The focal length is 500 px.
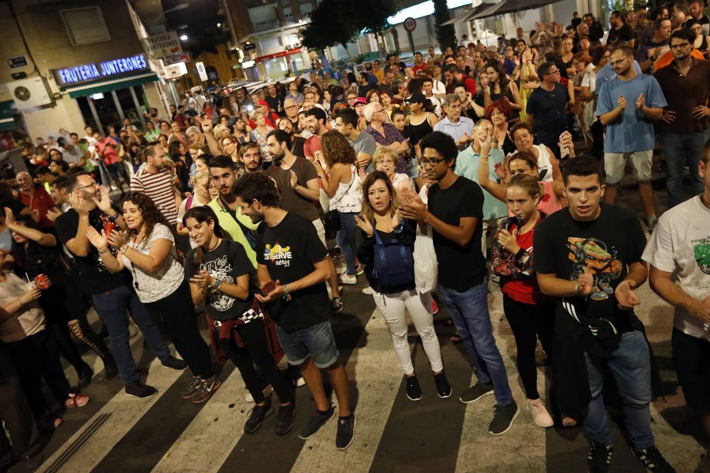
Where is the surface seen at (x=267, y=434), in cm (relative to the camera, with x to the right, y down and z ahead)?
(-77, 176, 441)

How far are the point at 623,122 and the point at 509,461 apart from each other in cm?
425

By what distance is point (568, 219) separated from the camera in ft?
9.54

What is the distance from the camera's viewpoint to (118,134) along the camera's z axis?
88.5 feet

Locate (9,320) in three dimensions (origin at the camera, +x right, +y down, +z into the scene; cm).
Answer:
(-330, 81, 478)

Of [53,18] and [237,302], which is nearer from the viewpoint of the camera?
[237,302]

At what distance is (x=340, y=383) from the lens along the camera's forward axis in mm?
4105

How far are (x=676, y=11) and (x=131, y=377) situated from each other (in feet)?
34.4

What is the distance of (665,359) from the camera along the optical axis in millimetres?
4047

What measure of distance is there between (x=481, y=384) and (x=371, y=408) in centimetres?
98

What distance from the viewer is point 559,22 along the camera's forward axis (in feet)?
94.3

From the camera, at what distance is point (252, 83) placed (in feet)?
153

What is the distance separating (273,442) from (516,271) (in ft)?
8.32

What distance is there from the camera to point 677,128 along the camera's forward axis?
577 cm

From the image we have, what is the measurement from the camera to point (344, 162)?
224 inches

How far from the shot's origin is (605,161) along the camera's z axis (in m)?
6.12

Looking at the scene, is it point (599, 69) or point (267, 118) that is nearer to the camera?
point (599, 69)

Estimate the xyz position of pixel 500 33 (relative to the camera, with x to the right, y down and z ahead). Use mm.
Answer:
(10121, -14085, 34688)

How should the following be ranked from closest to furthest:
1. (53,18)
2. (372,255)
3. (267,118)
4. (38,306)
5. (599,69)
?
(372,255) → (38,306) → (599,69) → (267,118) → (53,18)

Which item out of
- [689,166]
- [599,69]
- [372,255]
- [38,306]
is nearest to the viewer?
[372,255]

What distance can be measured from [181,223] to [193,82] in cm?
7489

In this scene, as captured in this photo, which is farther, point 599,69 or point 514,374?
point 599,69

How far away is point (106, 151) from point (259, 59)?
5857 centimetres
